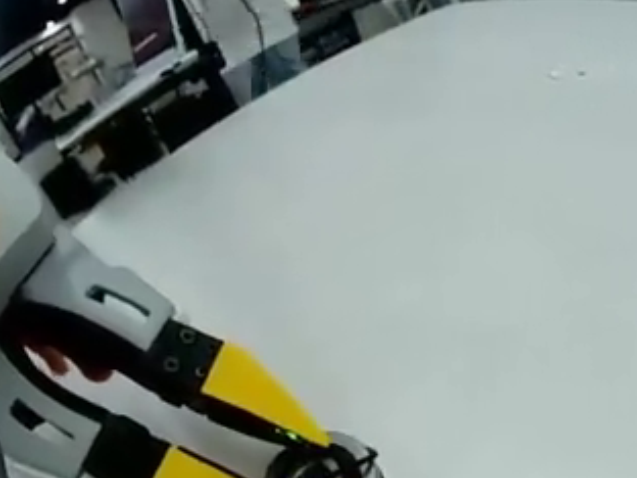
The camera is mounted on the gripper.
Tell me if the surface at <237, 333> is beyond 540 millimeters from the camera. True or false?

False

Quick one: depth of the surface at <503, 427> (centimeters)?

Estimated at 13.8 centimeters.

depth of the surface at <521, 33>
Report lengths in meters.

Depth: 0.543 meters.

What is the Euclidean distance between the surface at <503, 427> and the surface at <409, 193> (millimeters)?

Looks like 180 millimeters.

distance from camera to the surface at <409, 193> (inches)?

It's about 11.3 inches away.

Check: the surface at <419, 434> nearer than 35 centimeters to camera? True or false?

True

